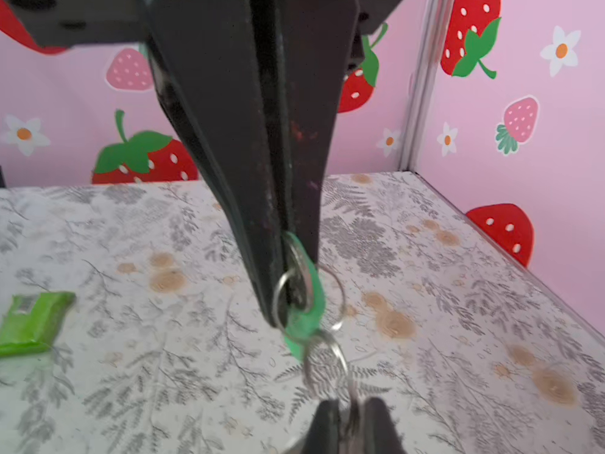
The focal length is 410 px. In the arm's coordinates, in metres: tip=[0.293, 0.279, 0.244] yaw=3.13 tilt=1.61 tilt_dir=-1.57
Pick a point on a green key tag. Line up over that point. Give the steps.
Green key tag: at (303, 323)
Where the gripper would land: (346, 424)
Offset right in the image ≈ -0.013 m
Offset up in the image ≈ 0.017 m
Image right, in the arm's axes = (cos(yaw), sin(yaw)) = (cos(3.13), sin(3.13)) = (-1.000, 0.012)
Image up, in the arm's axes = (-sin(yaw), cos(yaw)) = (-0.012, -1.000)
Move = offset right * image right + offset up * image up = -0.013 * (-1.000, 0.012) + 0.017 * (-0.012, -1.000) = (0.013, -0.017) m
Goal = tip + move = (0.293, 0.279) + (0.013, -0.017) = (0.306, 0.262) m
Length of the move = sqrt(0.013^2 + (-0.017)^2) = 0.021 m
Lined up before moving (within 0.02 m)? 0.021 >= 0.02, so no
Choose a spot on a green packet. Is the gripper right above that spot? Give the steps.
Green packet: at (30, 326)
Where the gripper would land: (346, 424)
Offset right in the image ≈ -0.258 m
Offset up in the image ≈ 0.234 m
Image right, in the arm's axes = (cos(yaw), sin(yaw)) = (cos(3.13), sin(3.13)) = (-1.000, 0.012)
Image up, in the arm's axes = (-sin(yaw), cos(yaw)) = (-0.012, -1.000)
Move = offset right * image right + offset up * image up = -0.258 * (-1.000, 0.012) + 0.234 * (-0.012, -1.000) = (0.255, -0.237) m
Goal = tip + move = (0.293, 0.279) + (0.255, -0.237) = (0.548, 0.042) m
Length of the move = sqrt(0.255^2 + (-0.237)^2) = 0.348 m
Lined up (within 0.02 m)? 0.348 >= 0.02, so no
